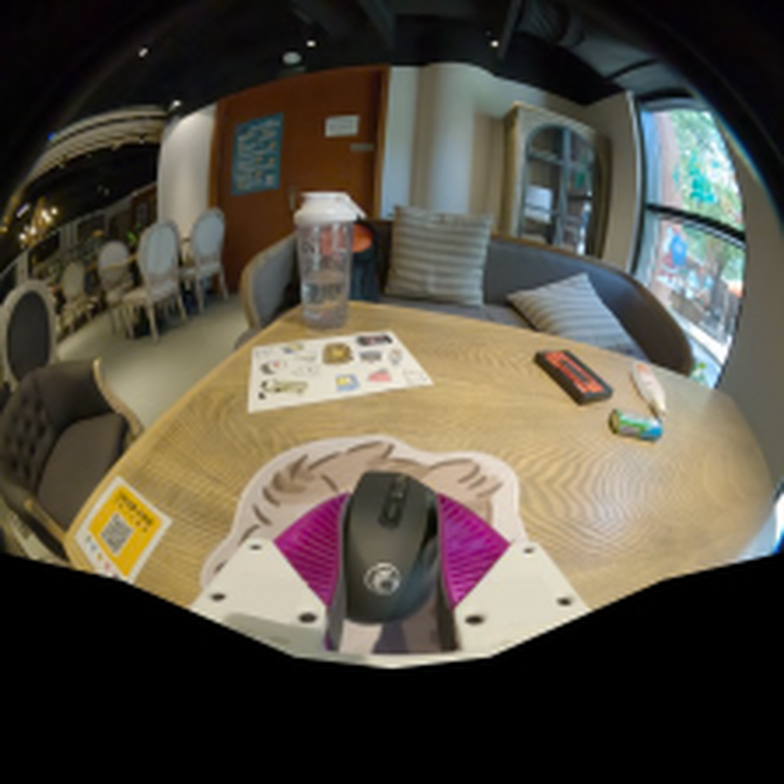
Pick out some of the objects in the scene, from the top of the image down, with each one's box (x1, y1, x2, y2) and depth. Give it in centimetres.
1. clear plastic bottle: [294, 192, 364, 329]; 38.7 cm
2. striped pillow: [385, 206, 494, 304]; 120.7 cm
3. white chair: [178, 206, 228, 312]; 223.0 cm
4. gray sofa: [238, 220, 693, 374]; 122.9 cm
5. white chair: [122, 220, 186, 340]; 169.8 cm
6. striped pillow: [508, 273, 640, 357]; 107.7 cm
7. white sticker sheet: [248, 332, 434, 413]; 38.4 cm
8. black and red box: [536, 350, 612, 406]; 40.3 cm
9. small white tube: [630, 360, 665, 420]; 39.1 cm
10. green battery: [609, 410, 662, 441]; 29.9 cm

